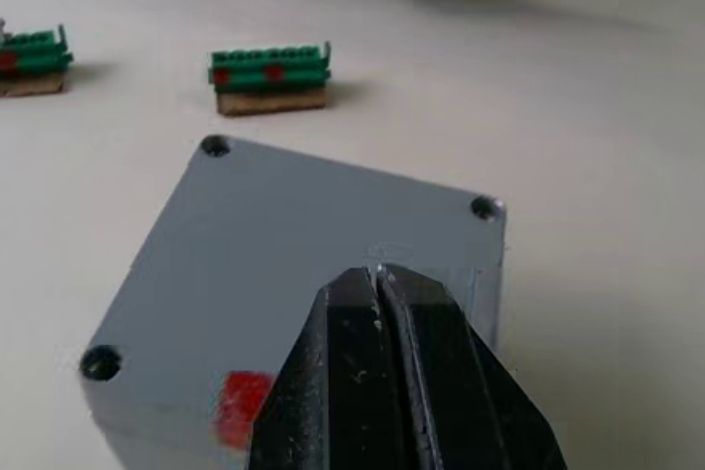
what length is the green terminal block @ <273, 69>
Tell me briefly.
48 mm, roughly.

Can I get the width of the green terminal block @ <273, 69>? Tell me briefly.
I'd put it at 17 mm.

Estimate the distance between the camera and the green terminal block @ <273, 69>. Tell me briefly.
Somewhere near 249 mm.

